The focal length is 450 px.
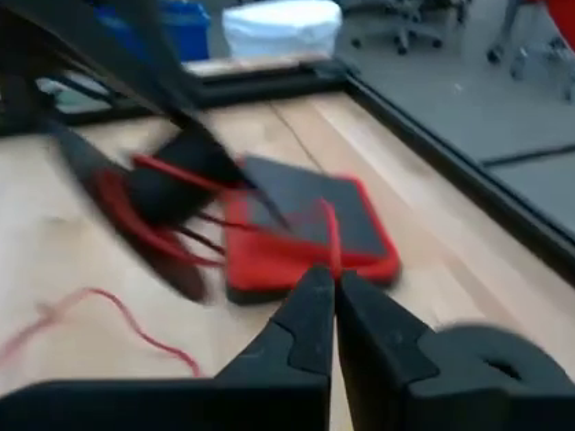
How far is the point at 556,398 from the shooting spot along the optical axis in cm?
3.5

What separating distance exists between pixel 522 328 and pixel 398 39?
11.484 ft

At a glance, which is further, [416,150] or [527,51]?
[527,51]

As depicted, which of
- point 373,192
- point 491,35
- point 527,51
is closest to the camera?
point 373,192

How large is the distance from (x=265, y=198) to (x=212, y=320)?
0.080 m

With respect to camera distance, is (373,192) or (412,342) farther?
(373,192)

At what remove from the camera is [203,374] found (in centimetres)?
23.6

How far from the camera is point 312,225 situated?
0.279m

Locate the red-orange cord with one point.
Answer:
(335, 250)

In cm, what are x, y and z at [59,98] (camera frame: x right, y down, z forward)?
(-25.1, -12.9, 48.8)

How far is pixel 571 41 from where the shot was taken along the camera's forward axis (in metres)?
2.514

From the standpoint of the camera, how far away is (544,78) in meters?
2.810

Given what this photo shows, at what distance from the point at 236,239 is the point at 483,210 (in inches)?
8.04

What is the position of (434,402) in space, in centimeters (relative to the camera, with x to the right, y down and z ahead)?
(1.7, 2.2, 5.2)

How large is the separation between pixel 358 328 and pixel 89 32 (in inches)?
4.12

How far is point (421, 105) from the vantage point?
98.72 inches

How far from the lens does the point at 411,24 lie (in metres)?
3.376

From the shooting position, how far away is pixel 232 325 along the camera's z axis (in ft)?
0.859
